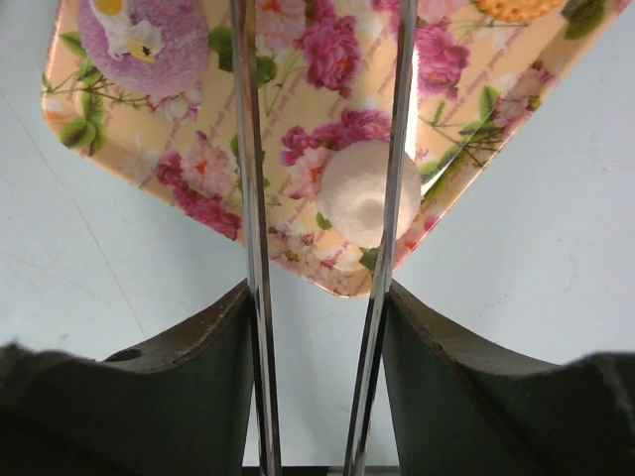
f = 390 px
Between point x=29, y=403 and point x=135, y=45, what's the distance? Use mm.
163 mm.

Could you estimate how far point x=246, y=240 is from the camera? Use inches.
9.1 in.

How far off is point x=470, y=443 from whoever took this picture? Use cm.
6.2 cm.

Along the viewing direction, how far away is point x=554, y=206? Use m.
0.221 m.

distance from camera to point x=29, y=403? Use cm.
3.6 cm.

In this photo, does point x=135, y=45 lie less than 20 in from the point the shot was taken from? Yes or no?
Yes.

